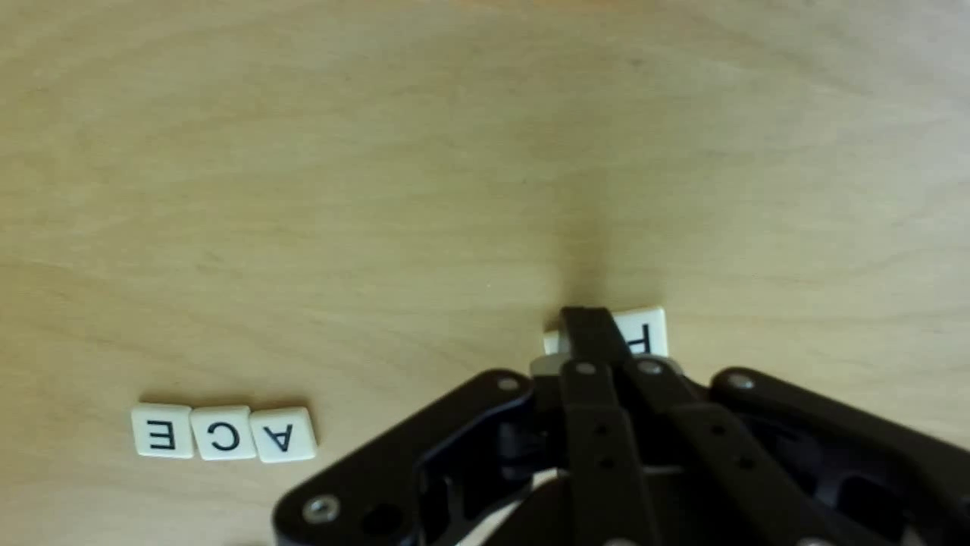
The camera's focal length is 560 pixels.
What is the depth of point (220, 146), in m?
0.155
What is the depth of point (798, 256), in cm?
16.8
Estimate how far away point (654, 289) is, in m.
0.172
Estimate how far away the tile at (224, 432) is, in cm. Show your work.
True size ~ 1.9 cm
Edges: (194, 435), (250, 431)
Apparent size = sqrt((250 - 194)**2 + (435 - 431)**2) = 56 px
Distance = focal length * true size / apparent size = 560 * 1.9 / 56 = 19.0 cm
